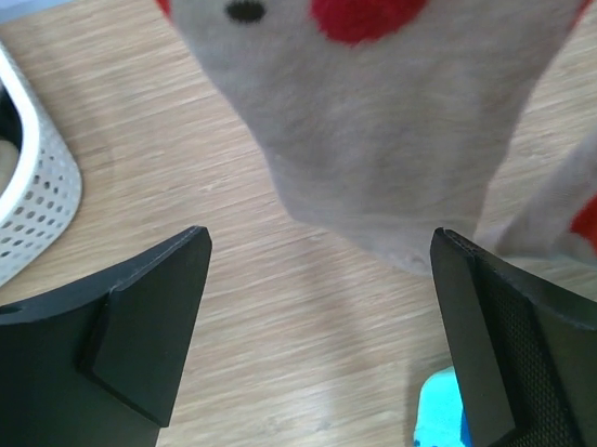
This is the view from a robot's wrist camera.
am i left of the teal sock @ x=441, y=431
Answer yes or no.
Yes
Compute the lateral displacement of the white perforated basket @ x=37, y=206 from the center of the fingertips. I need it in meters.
Left by 0.202 m
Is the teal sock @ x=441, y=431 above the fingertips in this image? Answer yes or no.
No
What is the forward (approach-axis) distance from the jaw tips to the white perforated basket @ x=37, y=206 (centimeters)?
Approximately 10.0 cm
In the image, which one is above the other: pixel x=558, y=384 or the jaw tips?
The jaw tips
